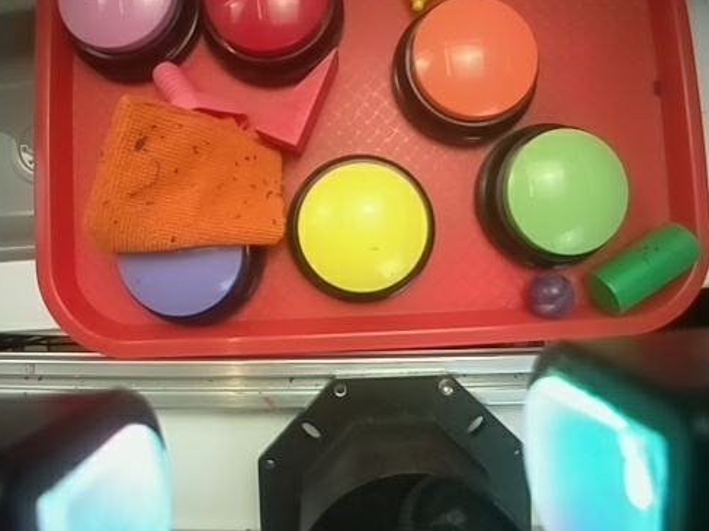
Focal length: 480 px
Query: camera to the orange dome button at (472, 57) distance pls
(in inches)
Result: Approx. 10.6 in
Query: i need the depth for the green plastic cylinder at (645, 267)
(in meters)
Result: Approx. 0.283 m
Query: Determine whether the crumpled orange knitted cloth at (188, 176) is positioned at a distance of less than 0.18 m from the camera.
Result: No
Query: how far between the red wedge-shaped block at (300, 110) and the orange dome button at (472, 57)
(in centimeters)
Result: Approx. 10.6 cm
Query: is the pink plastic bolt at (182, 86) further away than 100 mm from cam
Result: Yes
